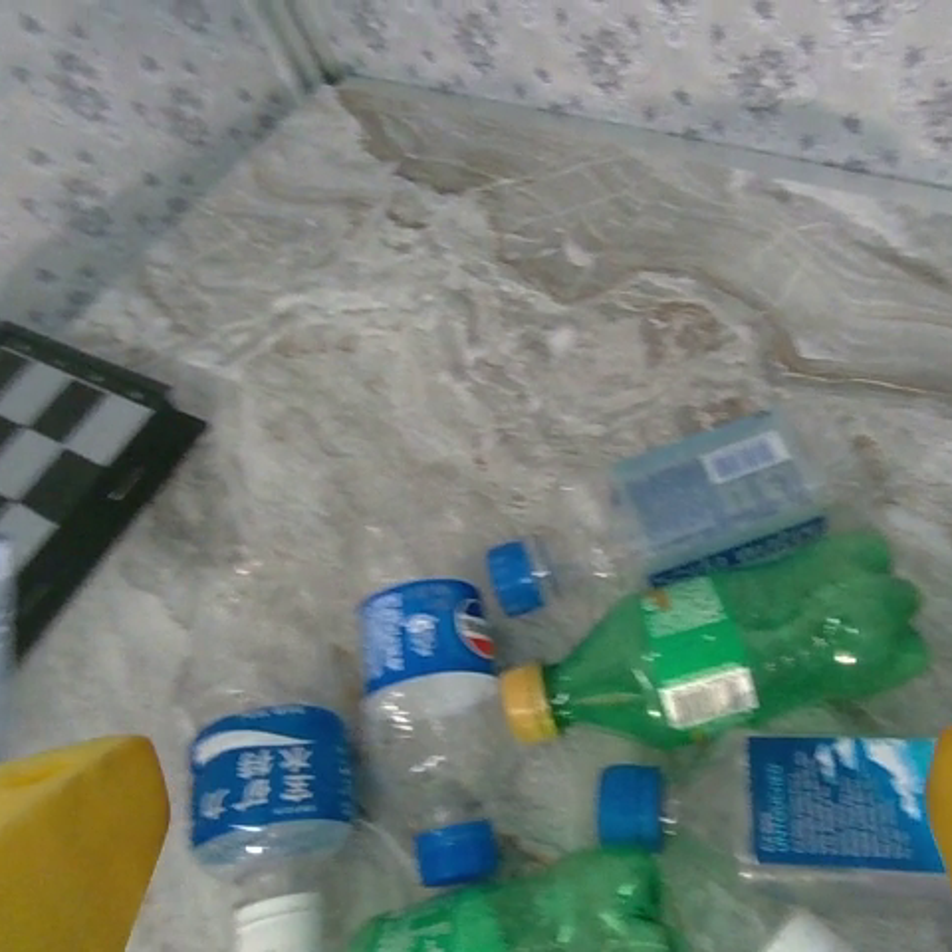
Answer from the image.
Is the green bottle at pixel (693, 659) left or right of the robot hand?
A: right B: left
A: right
Estimate depth: the green bottle at pixel (693, 659).
A: 28 cm B: 44 cm
A: 28 cm
Measure the gap from the fingertips to the Pocari Sweat bottle at pixel (270, 754).
A: 24 cm B: 13 cm C: 4 cm D: 7 cm
A: 24 cm
